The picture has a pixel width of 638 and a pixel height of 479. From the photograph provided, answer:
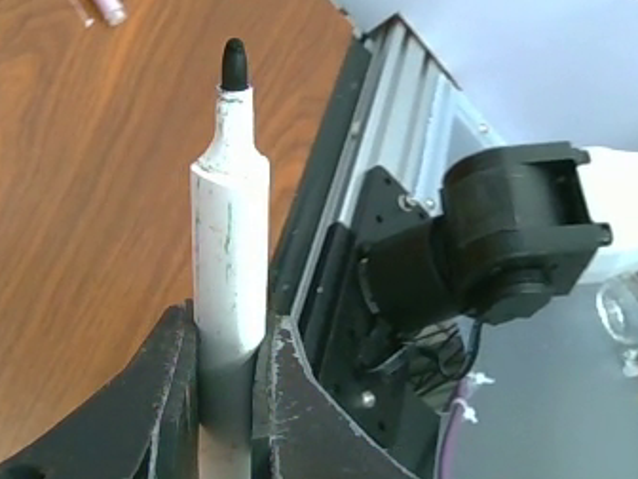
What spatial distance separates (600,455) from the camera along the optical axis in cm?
65.5

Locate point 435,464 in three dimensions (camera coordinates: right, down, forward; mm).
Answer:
(74, 142, 481)

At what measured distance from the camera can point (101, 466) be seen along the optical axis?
7.5cm

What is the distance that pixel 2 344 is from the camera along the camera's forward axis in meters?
0.30

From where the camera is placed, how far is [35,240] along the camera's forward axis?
0.33 metres

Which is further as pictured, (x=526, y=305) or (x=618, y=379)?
(x=618, y=379)

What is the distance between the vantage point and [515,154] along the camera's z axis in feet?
1.35

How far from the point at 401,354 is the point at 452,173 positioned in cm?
12.6

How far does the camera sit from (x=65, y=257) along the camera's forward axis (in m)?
0.34

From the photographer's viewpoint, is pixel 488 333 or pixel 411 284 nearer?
pixel 411 284

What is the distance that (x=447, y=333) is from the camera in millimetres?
501

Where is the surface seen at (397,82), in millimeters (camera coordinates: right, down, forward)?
(67, -135, 639)

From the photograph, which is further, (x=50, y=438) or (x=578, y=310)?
(x=578, y=310)

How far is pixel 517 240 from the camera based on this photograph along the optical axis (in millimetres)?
391

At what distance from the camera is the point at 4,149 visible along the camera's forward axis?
0.33 meters

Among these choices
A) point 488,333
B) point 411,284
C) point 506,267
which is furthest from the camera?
point 488,333

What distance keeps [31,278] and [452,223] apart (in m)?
0.23

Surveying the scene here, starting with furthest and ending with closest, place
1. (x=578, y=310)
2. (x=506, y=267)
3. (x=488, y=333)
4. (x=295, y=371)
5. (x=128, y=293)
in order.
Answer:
1. (x=578, y=310)
2. (x=488, y=333)
3. (x=506, y=267)
4. (x=128, y=293)
5. (x=295, y=371)

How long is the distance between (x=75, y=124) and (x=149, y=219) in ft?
0.20

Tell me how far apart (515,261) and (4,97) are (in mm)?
269

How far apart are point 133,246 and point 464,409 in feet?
0.87

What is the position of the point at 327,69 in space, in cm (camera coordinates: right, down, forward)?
(0.6, -13.1, 56.9)

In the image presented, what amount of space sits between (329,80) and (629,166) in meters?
0.24
